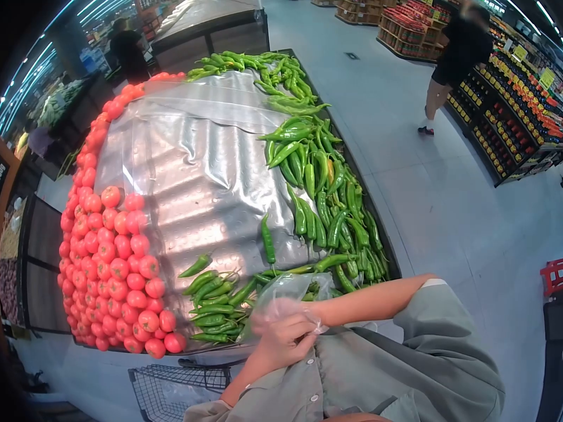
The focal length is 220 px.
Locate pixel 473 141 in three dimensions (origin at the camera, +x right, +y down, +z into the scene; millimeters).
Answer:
(2362, -929, 1820)

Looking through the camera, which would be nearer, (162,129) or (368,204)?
(162,129)

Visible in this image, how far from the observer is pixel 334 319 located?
351 millimetres

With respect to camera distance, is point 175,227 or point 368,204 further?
point 368,204

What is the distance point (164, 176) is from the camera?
597mm

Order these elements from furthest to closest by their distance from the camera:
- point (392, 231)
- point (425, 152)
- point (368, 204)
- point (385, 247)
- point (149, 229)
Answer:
1. point (425, 152)
2. point (392, 231)
3. point (368, 204)
4. point (385, 247)
5. point (149, 229)

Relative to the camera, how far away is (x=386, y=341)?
30.5 cm

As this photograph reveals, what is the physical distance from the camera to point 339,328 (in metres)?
0.410

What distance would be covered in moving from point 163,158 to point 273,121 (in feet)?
1.422

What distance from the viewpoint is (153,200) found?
59.3cm

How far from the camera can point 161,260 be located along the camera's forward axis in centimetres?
60.7

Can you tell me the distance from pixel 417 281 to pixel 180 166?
0.667m

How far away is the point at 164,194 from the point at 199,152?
0.166m

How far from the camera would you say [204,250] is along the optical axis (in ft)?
1.987

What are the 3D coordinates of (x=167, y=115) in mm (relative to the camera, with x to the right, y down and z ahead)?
(-393, -321, 611)

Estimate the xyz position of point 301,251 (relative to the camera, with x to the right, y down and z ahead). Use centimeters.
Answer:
(5.5, 11.5, 61.4)

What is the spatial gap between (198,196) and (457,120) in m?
3.042

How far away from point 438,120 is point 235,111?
246.0 cm

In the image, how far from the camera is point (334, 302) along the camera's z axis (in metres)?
0.344

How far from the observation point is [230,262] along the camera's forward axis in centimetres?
61.0

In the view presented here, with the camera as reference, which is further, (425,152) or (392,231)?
(425,152)

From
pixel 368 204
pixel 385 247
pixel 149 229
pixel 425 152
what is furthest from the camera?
pixel 425 152

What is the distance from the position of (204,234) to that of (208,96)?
1.833 feet
